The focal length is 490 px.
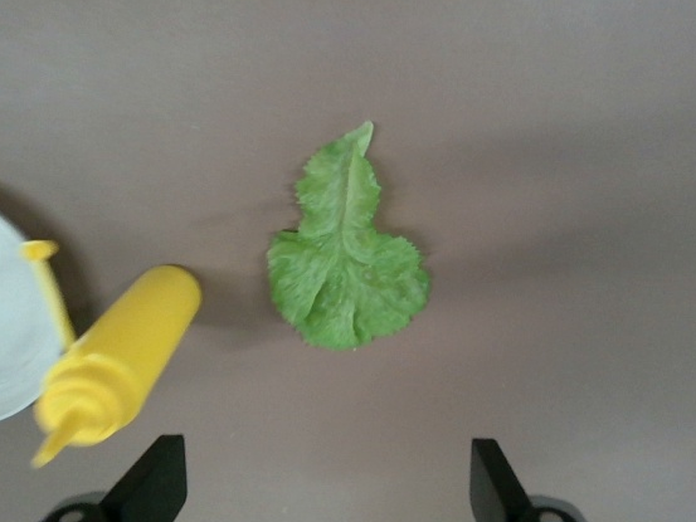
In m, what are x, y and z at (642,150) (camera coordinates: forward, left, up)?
(0.349, -0.216, 0.081)

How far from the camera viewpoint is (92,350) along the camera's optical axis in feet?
0.805

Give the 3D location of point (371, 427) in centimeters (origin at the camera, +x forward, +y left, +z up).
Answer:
(42.2, -2.1, -14.5)

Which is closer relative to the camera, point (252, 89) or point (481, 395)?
point (252, 89)

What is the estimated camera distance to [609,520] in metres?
0.467

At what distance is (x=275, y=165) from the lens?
34.7cm

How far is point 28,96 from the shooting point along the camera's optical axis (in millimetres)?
329

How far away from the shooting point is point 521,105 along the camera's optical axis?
0.337m

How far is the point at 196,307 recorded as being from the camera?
14.31 inches

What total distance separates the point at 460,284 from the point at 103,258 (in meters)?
0.270

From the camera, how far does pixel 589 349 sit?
0.402 m

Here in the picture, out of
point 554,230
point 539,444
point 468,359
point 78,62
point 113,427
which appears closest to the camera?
point 113,427

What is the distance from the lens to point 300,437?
0.423 metres

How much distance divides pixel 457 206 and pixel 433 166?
0.116 ft

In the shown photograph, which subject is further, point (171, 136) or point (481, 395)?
point (481, 395)

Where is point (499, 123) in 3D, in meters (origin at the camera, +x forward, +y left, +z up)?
(0.341, -0.106, 0.097)

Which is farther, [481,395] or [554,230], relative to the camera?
[481,395]

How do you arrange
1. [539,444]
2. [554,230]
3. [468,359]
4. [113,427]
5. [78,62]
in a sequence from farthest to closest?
1. [539,444]
2. [468,359]
3. [554,230]
4. [78,62]
5. [113,427]

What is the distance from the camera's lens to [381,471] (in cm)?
43.8

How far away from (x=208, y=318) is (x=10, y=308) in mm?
146

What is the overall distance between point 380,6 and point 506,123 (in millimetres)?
116

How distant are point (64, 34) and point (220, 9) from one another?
10.1 centimetres

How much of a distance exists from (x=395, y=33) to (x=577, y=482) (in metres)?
0.426
